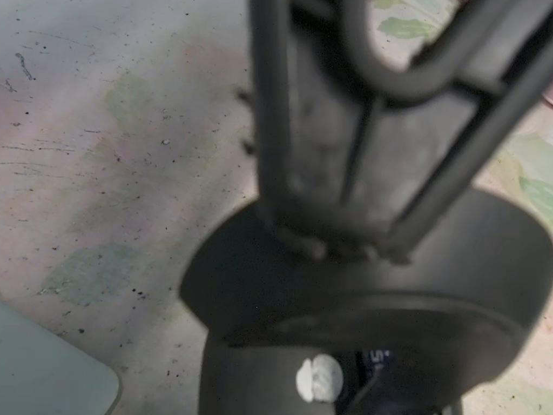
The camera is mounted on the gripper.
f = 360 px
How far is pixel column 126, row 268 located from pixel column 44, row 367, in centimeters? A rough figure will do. 5
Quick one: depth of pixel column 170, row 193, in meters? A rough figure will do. 0.22
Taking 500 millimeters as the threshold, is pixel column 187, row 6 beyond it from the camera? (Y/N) N
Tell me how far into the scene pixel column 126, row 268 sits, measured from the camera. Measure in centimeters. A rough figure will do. 20
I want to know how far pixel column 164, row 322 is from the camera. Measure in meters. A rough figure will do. 0.18
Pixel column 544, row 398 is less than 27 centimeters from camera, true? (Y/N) Y
